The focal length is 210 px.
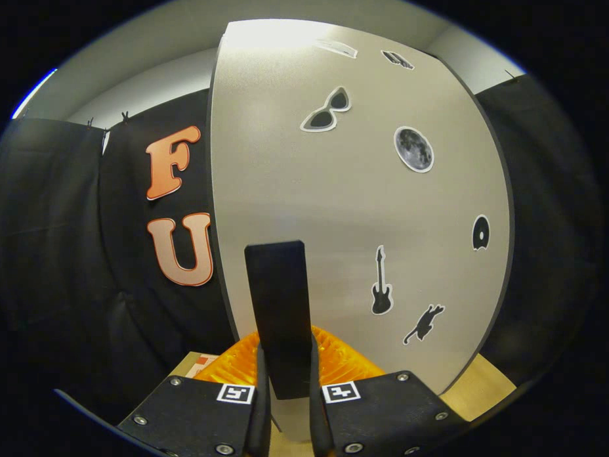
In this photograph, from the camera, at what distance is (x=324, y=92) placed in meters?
0.152

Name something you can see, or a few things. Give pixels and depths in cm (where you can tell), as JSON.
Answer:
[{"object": "dark booth cloth", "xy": [50, 243]}, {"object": "cat", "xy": [424, 323], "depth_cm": 17.6}, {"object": "guitar", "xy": [378, 288], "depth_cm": 16.7}, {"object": "small disc", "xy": [480, 232]}, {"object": "moon", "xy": [413, 149], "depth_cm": 16.2}]

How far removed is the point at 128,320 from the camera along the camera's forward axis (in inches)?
25.56

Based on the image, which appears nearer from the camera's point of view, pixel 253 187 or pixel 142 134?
pixel 253 187

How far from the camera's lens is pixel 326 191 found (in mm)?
158

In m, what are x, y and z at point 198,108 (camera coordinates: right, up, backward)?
(-0.431, 0.599, -0.695)

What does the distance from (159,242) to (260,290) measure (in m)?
0.819

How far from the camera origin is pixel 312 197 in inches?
6.20

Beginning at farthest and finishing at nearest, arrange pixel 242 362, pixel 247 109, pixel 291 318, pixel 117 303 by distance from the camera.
pixel 117 303
pixel 247 109
pixel 291 318
pixel 242 362

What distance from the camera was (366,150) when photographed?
0.521ft

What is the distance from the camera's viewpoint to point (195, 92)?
27.60 inches

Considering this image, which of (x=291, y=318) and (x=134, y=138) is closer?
(x=291, y=318)

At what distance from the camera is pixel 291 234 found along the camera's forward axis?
0.509ft

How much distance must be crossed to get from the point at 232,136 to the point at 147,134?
0.993 m

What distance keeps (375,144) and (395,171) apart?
0.098 ft

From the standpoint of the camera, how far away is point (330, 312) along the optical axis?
162 mm

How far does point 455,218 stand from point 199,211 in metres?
0.741

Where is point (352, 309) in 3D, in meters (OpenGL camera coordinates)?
(0.042, -0.077, -0.165)
